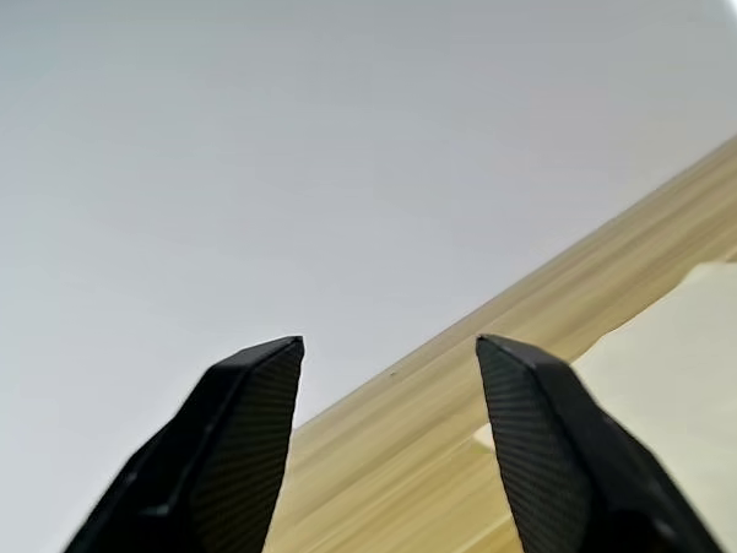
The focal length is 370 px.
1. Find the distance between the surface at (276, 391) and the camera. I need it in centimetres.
8.0 centimetres
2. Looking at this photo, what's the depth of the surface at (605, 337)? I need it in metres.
0.354 metres
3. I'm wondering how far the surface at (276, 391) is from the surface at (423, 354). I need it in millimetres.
521 millimetres
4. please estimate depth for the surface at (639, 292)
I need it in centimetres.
39.2 centimetres
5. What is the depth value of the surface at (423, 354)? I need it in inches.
22.8 inches
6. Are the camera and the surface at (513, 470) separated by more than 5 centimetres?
yes
